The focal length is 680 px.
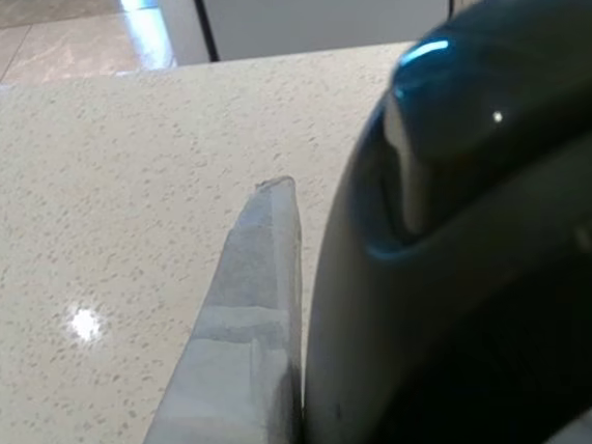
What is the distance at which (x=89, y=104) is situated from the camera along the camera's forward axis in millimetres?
527

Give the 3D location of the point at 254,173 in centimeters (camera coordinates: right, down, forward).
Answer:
(-2.7, -3.1, 44.1)

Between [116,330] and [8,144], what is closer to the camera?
[116,330]

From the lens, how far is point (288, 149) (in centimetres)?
45.3

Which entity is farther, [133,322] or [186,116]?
[186,116]

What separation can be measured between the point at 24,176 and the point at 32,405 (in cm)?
19.2

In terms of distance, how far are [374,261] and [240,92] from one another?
1.498 feet

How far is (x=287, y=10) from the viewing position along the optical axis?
1.896 meters

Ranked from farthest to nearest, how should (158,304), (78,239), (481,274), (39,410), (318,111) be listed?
(318,111) → (78,239) → (158,304) → (39,410) → (481,274)

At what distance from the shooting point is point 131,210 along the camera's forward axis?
0.431 m

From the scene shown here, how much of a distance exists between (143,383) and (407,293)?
11.70 inches

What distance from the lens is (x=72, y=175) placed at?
0.465 m

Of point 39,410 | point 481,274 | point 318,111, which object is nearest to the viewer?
point 481,274

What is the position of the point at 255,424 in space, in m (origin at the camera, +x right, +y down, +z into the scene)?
(-0.005, 0.025, 0.082)

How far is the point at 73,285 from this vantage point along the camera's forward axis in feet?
1.286

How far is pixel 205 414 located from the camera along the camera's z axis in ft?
0.274

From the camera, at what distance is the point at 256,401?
8.5 centimetres

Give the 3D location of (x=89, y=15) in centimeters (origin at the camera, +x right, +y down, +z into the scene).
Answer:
(-84.8, -85.1, 279.5)

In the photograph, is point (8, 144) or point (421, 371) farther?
point (8, 144)

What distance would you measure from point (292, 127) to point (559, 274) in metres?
0.423

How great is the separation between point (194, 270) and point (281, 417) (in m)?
0.309

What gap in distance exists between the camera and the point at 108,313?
37.3cm
